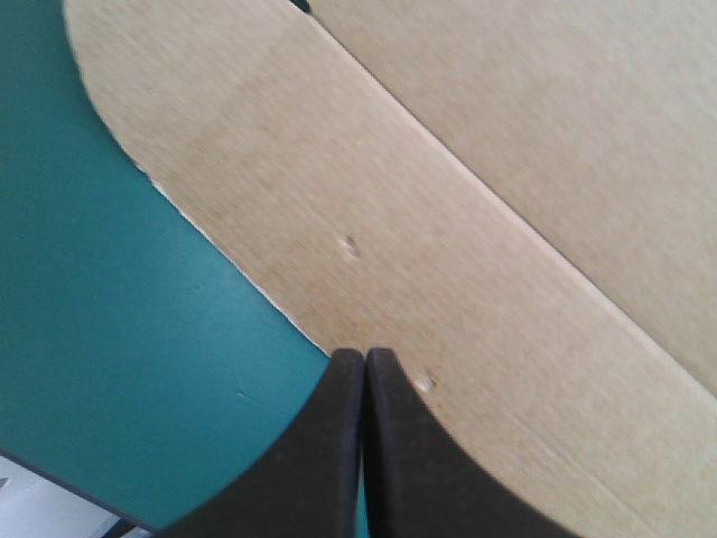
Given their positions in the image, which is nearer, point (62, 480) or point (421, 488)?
point (421, 488)

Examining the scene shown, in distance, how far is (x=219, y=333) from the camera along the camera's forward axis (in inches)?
9.47

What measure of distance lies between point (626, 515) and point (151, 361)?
8.47 inches

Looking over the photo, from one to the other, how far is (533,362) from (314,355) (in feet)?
0.31

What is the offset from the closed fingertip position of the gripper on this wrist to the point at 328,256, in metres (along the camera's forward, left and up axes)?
(0.109, 0.013, 0.027)

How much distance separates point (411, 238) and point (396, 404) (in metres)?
0.14

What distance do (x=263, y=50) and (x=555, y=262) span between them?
0.483 ft

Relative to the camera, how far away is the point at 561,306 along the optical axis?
23.3 cm

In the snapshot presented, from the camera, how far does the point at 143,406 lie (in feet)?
0.79

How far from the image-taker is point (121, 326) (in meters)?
0.24

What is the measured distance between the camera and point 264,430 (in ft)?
0.80

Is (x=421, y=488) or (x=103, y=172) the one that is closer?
(x=421, y=488)

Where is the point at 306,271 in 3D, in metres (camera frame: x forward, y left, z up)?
(0.232, 0.021, -0.012)

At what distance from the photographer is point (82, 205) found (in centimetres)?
23.8

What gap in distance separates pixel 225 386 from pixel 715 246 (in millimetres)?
211

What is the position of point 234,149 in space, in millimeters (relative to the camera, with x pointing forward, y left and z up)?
(227, 50, 38)

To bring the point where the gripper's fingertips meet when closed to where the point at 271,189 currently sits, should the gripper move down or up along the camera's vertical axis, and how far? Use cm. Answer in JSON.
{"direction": "up", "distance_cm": 5.4}

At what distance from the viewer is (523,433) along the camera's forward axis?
0.777ft

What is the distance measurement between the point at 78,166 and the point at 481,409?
20.0 cm

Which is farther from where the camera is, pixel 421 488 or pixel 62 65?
pixel 62 65

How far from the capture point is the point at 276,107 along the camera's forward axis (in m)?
0.23

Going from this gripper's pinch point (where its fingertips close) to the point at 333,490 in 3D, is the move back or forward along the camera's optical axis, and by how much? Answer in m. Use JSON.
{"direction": "back", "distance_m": 0.054}

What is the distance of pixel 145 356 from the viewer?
240 mm

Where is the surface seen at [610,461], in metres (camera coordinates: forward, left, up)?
(0.238, -0.108, -0.093)

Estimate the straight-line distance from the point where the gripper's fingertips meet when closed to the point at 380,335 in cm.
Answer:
11.2
